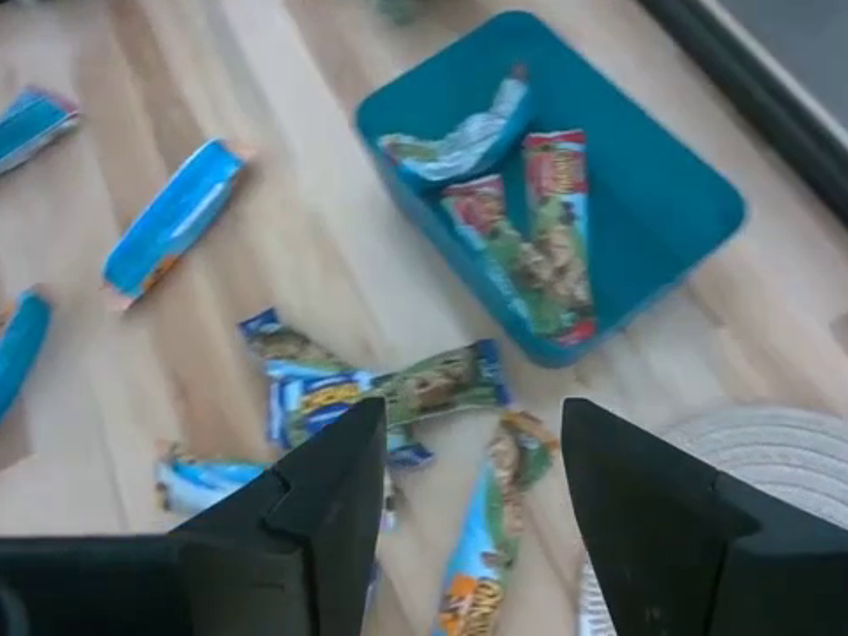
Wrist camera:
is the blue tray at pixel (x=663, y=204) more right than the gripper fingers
Yes.
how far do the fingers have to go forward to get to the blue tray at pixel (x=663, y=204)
Close to 0.230 m.
